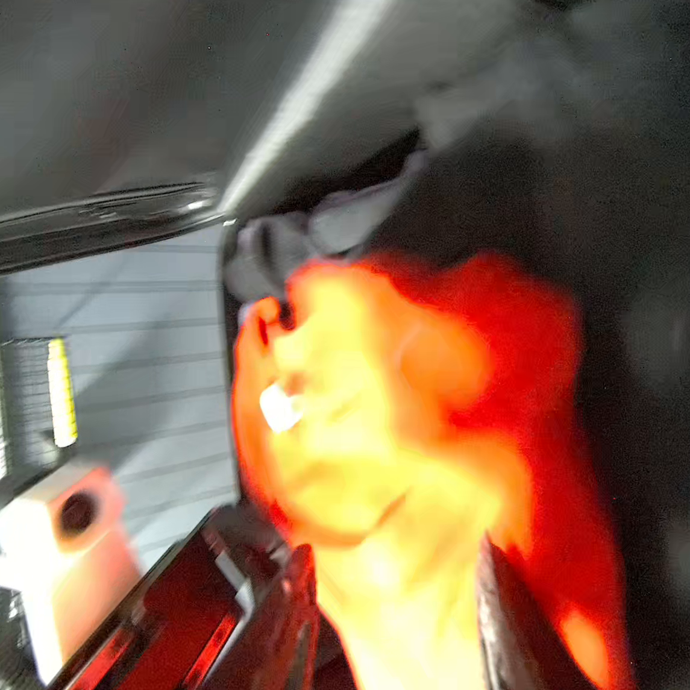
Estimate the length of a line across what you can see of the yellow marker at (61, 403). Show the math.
True size ~ 12.2 cm
Opposite edges: (56, 339), (66, 446)
Apparent size = sqrt((66 - 56)**2 + (446 - 339)**2) = 107 px
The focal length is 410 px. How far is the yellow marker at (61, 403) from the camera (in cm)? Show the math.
Depth = focal length * true size / apparent size = 410 * 12.2 / 107 = 46.7 cm
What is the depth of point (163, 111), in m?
0.18
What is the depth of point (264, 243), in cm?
19.7
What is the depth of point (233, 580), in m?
0.25
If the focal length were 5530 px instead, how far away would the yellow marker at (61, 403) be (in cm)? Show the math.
Depth = focal length * true size / apparent size = 5530 * 12.2 / 107 = 630.5 cm
